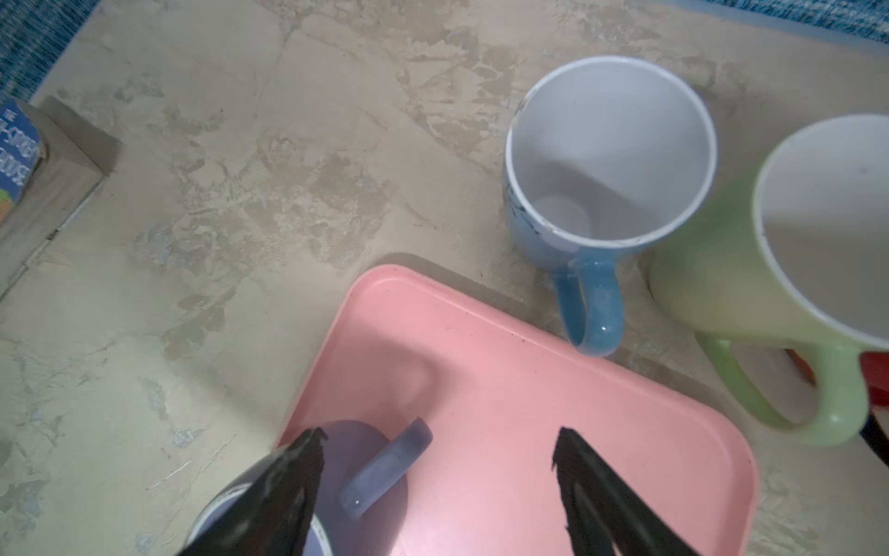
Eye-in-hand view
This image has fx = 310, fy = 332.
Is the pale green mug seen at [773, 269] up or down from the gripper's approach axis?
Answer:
up
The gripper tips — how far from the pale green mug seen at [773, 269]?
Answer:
133 mm
